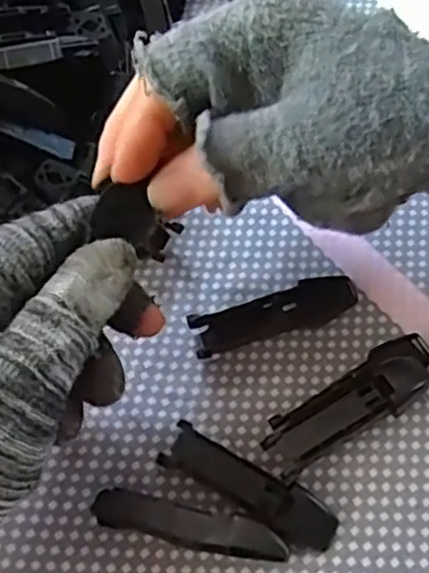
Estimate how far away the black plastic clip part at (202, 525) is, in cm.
23.3
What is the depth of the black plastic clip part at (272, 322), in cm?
27.4
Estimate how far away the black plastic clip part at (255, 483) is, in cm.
24.2
